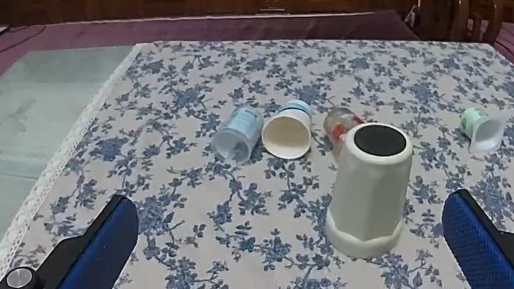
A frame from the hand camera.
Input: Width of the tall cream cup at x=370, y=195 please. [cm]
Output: Looks like 7.4 cm.
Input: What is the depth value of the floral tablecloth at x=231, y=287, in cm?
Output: Roughly 35.6 cm.
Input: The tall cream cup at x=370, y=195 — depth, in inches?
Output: Looks like 14.0 in.
